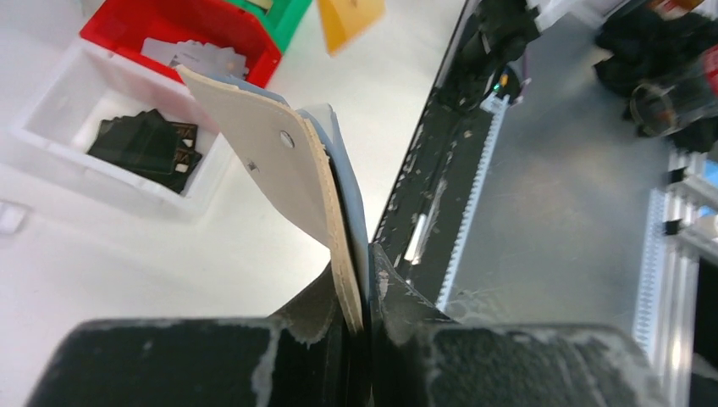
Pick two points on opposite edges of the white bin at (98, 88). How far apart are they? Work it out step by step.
Physical size ~ 15.9 cm
Edge pixels: (95, 198), (153, 71)
Apparent size = sqrt((153 - 95)**2 + (198 - 71)**2) = 140 px
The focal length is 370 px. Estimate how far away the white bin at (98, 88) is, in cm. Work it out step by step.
Depth = focal length * physical size / apparent size = 370 * 15.9 / 140 = 42.0 cm
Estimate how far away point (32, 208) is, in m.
0.391
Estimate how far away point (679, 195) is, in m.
0.707
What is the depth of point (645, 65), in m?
0.670
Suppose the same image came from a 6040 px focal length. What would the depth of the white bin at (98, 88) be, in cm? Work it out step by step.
Depth = focal length * physical size / apparent size = 6040 * 15.9 / 140 = 686.0 cm
